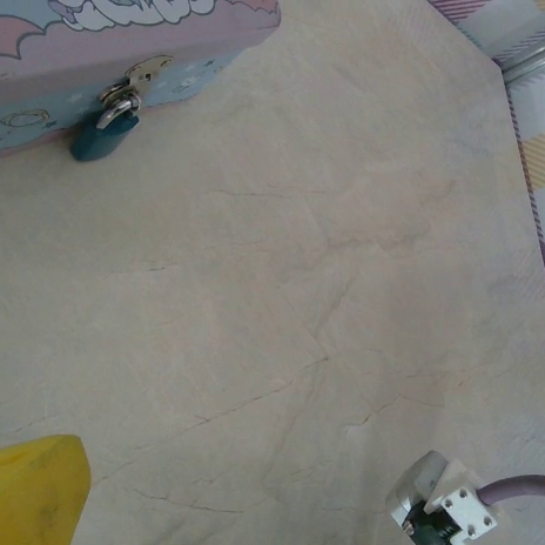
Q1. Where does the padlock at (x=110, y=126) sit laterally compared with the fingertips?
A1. Roughly 0.089 m to the left for the padlock at (x=110, y=126).

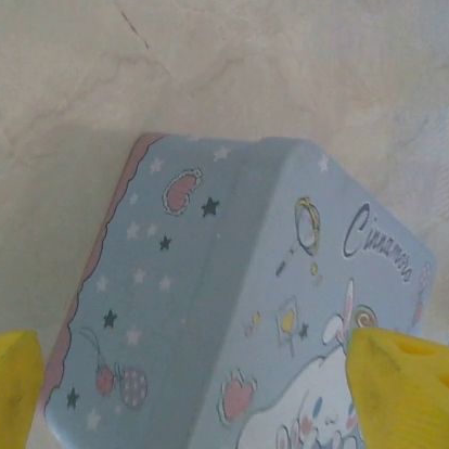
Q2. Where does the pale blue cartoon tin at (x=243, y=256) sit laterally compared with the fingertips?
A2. Roughly 0.014 m to the right for the pale blue cartoon tin at (x=243, y=256).

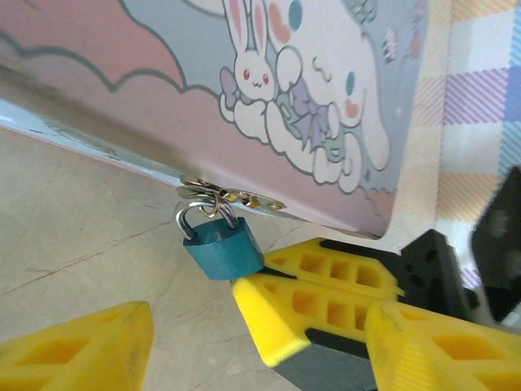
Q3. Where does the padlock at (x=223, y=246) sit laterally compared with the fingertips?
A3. Roughly 0.012 m to the left for the padlock at (x=223, y=246).

